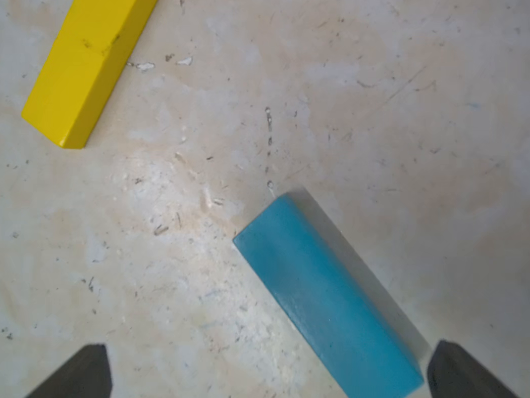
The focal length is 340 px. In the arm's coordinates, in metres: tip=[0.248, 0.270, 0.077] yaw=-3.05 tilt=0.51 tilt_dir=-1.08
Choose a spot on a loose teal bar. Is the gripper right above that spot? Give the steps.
Loose teal bar: at (326, 303)
Where the gripper would land: (298, 289)
Error right in the image ≈ 0.012 m
Error up in the image ≈ -0.005 m
Image right, in the arm's axes = (cos(yaw), sin(yaw)) = (cos(-3.05), sin(-3.05)) = (-0.996, -0.091)
Image up, in the arm's axes = (-sin(yaw), cos(yaw)) = (0.091, -0.996)
Move = error right × image right + error up × image up = 0.012 × (-0.996, -0.091) + (-0.005) × (0.091, -0.996) = (-0.012, 0.004) m
Goal = tip + move = (0.248, 0.270) + (-0.012, 0.004) = (0.236, 0.274) m
Length of the move = √((-0.012)² + 0.004²) = 0.013 m
Lined up (within 0.02 m)? 0.013 < 0.02, so yes
